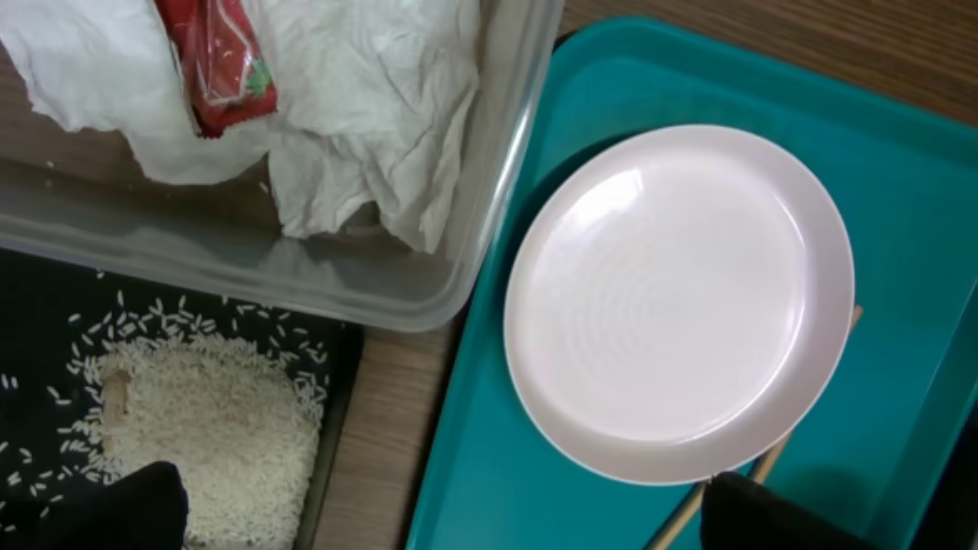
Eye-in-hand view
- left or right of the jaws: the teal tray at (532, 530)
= right
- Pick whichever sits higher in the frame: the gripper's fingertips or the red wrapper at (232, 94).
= the red wrapper at (232, 94)
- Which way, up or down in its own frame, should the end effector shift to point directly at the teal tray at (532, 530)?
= down
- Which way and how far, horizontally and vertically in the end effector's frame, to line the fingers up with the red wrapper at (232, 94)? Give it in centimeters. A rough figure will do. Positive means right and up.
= -9, 5
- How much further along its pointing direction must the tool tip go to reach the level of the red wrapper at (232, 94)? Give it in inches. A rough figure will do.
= 6
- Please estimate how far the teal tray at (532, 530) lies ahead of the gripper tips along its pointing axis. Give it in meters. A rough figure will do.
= 0.15
